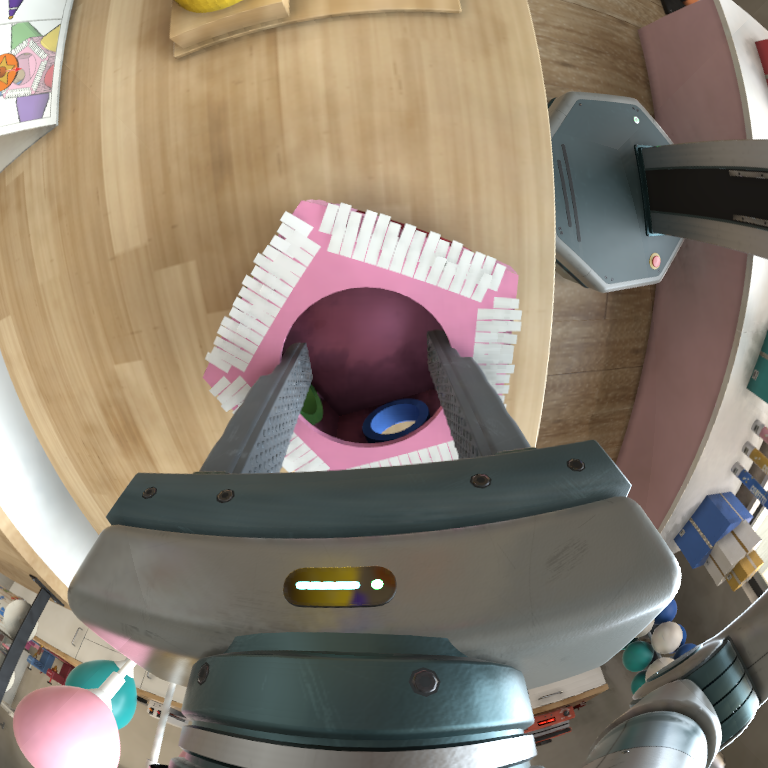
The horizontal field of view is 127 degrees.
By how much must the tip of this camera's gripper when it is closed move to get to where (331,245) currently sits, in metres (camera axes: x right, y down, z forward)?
(-0.014, -0.045, -0.059)

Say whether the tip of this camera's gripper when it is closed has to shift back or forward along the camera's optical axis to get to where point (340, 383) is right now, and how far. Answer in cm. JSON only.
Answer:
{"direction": "forward", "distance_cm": 7.9}

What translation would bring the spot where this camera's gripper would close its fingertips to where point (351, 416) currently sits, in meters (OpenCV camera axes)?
(-0.018, 0.045, 0.086)

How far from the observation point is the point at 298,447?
0.198 metres

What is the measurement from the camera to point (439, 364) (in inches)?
6.32

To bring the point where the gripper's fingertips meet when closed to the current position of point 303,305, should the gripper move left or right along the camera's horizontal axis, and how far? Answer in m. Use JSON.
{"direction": "left", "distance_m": 0.029}

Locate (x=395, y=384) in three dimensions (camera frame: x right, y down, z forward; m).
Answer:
(0.010, 0.000, 0.288)

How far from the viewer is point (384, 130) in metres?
0.202

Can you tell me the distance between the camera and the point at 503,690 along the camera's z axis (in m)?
0.033

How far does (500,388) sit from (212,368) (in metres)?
0.158

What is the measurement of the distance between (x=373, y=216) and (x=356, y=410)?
0.608ft

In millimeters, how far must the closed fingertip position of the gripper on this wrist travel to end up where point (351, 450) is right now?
58

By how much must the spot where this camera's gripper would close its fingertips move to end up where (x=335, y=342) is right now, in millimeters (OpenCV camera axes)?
(-29, -15, 63)

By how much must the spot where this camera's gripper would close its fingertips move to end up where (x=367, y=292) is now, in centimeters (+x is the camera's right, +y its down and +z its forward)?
(-0.3, -5.1, 4.6)

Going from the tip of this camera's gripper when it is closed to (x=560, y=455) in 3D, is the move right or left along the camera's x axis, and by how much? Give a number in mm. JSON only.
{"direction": "right", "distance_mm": 52}

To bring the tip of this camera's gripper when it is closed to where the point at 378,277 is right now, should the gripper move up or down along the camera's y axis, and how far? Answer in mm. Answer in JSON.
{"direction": "up", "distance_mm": 32}

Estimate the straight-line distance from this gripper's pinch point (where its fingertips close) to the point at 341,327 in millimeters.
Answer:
68

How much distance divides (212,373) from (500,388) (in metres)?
0.159

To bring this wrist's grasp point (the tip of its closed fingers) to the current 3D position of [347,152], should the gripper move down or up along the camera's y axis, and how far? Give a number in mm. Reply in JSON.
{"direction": "up", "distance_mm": 148}

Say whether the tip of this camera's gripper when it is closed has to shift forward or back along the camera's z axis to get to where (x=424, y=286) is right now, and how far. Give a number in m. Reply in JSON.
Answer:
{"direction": "back", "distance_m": 0.049}
